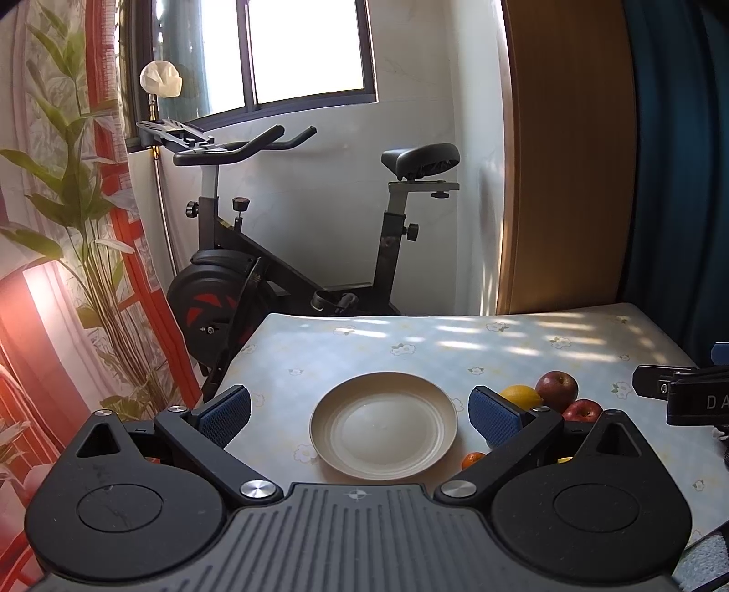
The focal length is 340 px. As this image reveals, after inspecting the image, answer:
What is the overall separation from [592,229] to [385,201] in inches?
31.00

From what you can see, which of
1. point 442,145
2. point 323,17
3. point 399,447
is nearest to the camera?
point 399,447

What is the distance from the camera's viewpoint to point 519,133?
21.25 inches

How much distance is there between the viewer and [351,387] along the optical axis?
0.514m

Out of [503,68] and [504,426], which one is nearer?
[504,426]

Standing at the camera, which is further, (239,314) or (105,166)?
(239,314)

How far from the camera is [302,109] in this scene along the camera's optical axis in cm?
108.4

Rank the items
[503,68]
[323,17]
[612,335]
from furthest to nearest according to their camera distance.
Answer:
[323,17] → [612,335] → [503,68]

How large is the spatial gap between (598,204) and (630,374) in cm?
36.6

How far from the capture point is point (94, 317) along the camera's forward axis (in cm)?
55.9

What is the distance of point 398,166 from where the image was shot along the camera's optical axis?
2.632 feet

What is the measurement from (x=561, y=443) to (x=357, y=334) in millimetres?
598

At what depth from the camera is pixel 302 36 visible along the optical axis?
3.365 ft

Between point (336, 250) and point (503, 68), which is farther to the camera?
point (336, 250)

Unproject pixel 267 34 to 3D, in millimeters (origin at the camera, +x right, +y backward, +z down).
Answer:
(-396, -1012, -1122)

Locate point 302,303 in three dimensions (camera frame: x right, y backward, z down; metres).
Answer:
(-0.202, -1.109, -0.010)

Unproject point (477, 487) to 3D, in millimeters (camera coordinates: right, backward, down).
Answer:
(24, -60, 38)

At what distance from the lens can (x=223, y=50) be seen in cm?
103.5

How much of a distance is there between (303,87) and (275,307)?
0.901 meters

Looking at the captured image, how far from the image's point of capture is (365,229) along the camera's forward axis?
1.287m

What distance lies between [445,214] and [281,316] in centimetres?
78.3

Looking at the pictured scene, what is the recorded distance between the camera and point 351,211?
4.125 ft

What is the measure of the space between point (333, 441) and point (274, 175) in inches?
42.32
